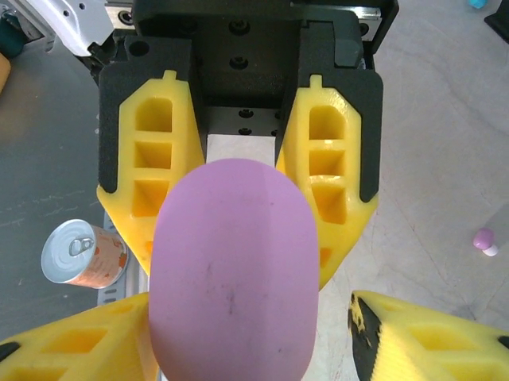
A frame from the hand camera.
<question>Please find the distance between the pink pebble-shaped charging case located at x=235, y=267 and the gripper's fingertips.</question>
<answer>about 2.8 cm</answer>
